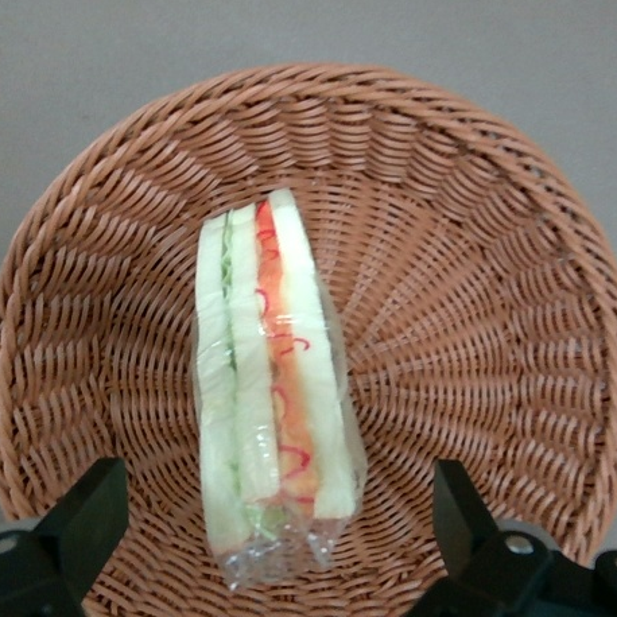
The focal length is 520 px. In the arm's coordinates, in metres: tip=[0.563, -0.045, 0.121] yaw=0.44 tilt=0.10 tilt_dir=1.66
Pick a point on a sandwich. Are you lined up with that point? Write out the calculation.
Sandwich: pixel (272, 375)
Spot straight below the gripper: (284, 468)
Offset right in the picture ≈ -0.004 m
Offset up in the picture ≈ 0.025 m
Picture right, in the arm's axes = (cos(yaw), sin(yaw)) = (cos(0.44), sin(0.44)) = (0.905, 0.426)
Picture up, in the arm's axes = (-sin(yaw), cos(yaw)) = (-0.426, 0.905)
Move = offset right * picture right + offset up * picture up = -0.004 * (0.905, 0.426) + 0.025 * (-0.426, 0.905) = (-0.014, 0.021) m
Target = tip + move = (0.563, -0.045) + (-0.014, 0.021) = (0.549, -0.024) m
Length of the move = sqrt((-0.014)^2 + 0.021^2) = 0.025 m
Lined up (within 0.02 m)? 0.025 >= 0.02, so no
